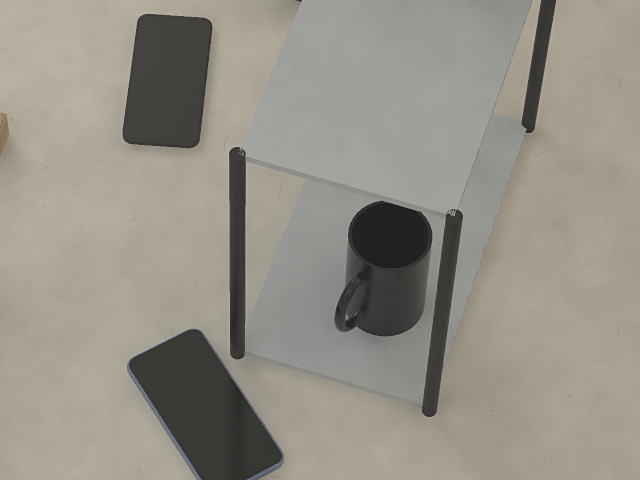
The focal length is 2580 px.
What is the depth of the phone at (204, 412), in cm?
236.8
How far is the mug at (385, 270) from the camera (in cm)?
229.7
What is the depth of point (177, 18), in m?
2.525
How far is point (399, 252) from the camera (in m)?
2.347
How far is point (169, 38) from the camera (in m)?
2.511
